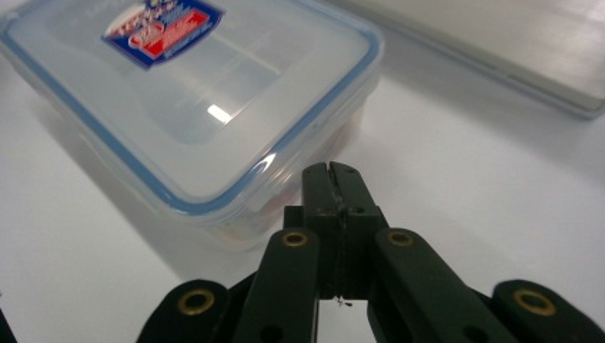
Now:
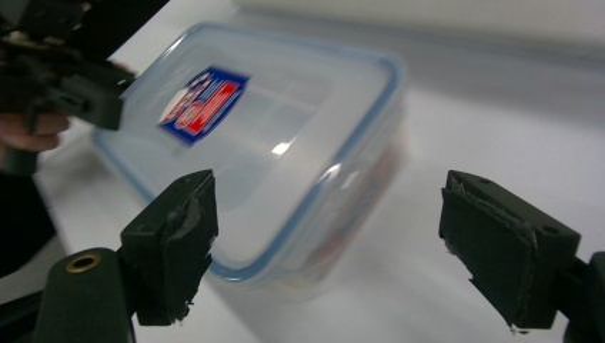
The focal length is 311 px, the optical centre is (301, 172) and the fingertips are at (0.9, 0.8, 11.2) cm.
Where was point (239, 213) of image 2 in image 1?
[197, 149]
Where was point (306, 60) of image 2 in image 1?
[287, 12]
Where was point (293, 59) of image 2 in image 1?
[273, 7]
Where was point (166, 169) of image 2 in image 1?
[110, 88]
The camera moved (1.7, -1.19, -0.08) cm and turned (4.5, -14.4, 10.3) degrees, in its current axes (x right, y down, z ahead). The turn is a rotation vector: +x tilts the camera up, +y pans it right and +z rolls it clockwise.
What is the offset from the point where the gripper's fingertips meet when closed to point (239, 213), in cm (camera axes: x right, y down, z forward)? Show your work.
Same point in image 1: (197, 149)
Lens distortion: small
Without the rotation = (197, 149) rotated by (-4.5, 14.4, -10.3) degrees = (278, 185)
Disparity in x = 278 − 239 = 39 px
Pixels from centre = 278 − 301 = -23 px
Depth = (focal length × move right − pixels from centre × move ahead) ÷ disparity = (311 × 1.7 − (-23) × (-0.08)) ÷ 39 = (528.7 − 1.84) ÷ 39 = 526.86 ÷ 39 = 13.5 cm
Right of the camera = (x − centre x) × depth ÷ focal length = (239 − 301) × 13.5 ÷ 311 = -2.7 cm
Down from the camera = (y − centre y) × depth ÷ focal length = (213 − 172) × 13.5 ÷ 311 = 1.8 cm
From the fingertips = (right, down, depth) − fingertips = (-2.7, 1.8, 13.5) − (0.9, 0.8, 11.2) = (-3.6, 1.0, 2.3) cm
Between the fingers? no
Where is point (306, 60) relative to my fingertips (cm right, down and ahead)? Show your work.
Same point in image 1: (287, 12)
Lens distortion: small
Without the rotation = (287, 12) rotated by (-4.5, 14.4, -10.3) degrees = (339, 38)
Disparity in x = 339 − 306 = 33 px
Pixels from centre = 339 − 301 = 38 px
Depth = (focal length × move right − pixels from centre × move ahead) ÷ disparity = (311 × 1.7 − 38 × (-0.08)) ÷ 33 = (528.7 − (-3.04)) ÷ 33 = 531.74 ÷ 33 = 16.1 cm
Right of the camera = (x − centre x) × depth ÷ focal length = (306 − 301) × 16.1 ÷ 311 = 0.3 cm
Down from the camera = (y − centre y) × depth ÷ focal length = (60 − 172) × 16.1 ÷ 311 = -5.8 cm
From the fingertips = (right, down, depth) − fingertips = (0.3, -5.8, 16.1) − (0.9, 0.8, 11.2) = (-0.6, -6.6, 4.9) cm
Between the fingers? no
